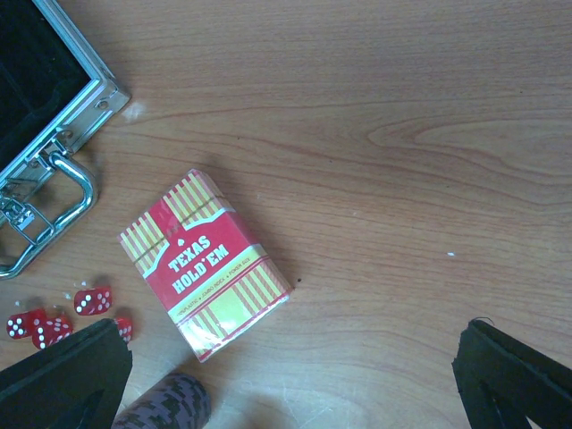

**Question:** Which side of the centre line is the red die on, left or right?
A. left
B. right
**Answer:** A

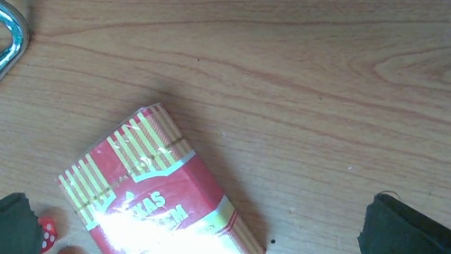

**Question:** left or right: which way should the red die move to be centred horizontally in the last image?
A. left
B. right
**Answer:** B

